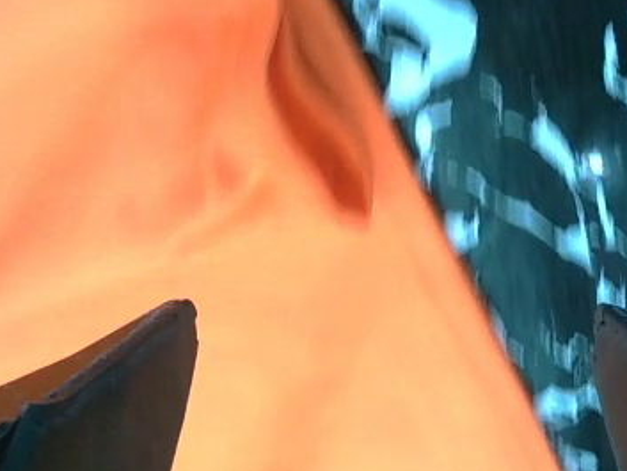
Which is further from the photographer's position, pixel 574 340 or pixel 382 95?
pixel 574 340

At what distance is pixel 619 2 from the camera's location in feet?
0.469

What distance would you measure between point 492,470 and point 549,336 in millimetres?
71

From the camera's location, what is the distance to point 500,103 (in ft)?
0.539

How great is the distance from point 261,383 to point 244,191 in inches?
3.36

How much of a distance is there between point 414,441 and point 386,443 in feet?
0.035

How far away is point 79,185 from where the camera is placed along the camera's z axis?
0.700ft

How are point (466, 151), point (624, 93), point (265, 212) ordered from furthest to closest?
point (265, 212) > point (466, 151) > point (624, 93)

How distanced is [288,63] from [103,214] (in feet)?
0.277

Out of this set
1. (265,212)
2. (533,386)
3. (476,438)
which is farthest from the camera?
(476,438)

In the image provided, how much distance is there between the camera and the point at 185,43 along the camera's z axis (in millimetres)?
173

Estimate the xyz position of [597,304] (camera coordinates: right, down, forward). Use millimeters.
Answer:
(83, 20, 194)

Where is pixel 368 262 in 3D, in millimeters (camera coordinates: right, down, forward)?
(17, 8, 205)

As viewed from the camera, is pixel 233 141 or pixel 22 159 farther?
pixel 22 159

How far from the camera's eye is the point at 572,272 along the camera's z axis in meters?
0.189

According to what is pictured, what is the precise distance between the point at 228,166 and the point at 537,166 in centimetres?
8.2

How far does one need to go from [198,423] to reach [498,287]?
0.138 metres

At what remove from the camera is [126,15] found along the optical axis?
173mm

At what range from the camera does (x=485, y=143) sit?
172mm

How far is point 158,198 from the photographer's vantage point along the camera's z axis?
207 mm

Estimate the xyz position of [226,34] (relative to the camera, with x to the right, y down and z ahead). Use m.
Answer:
(-0.020, -0.048, 0.168)

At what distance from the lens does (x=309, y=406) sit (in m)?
0.253
